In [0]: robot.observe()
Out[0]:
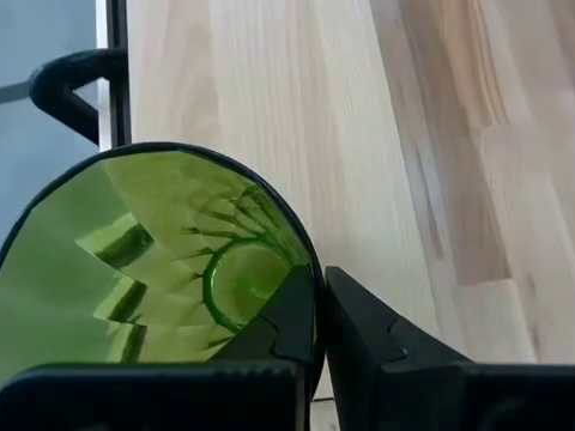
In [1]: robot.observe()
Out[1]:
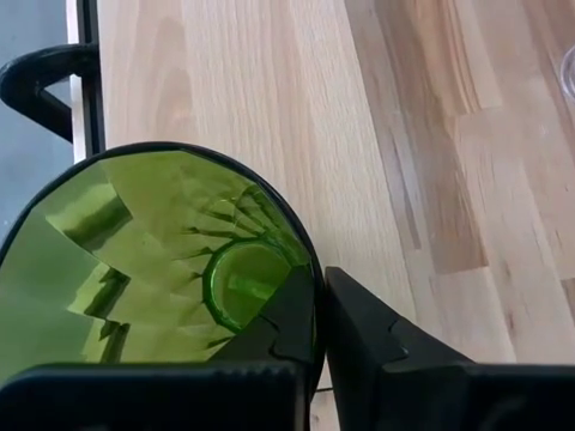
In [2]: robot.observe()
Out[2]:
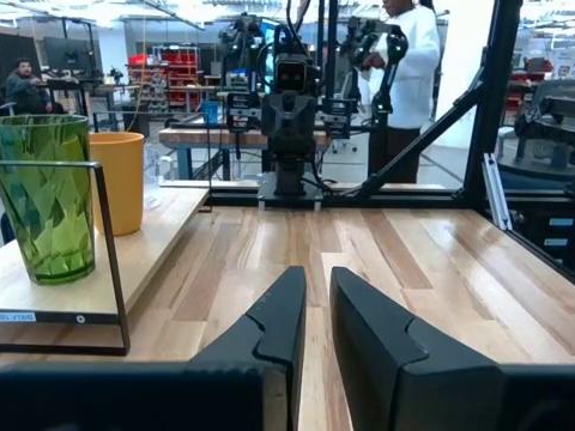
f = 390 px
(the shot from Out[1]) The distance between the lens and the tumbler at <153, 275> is 0.14 m.
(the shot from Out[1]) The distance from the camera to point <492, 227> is 0.28 m.
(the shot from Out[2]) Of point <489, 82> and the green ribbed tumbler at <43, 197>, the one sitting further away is point <489, 82>.
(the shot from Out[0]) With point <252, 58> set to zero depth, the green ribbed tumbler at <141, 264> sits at -0.16 m.
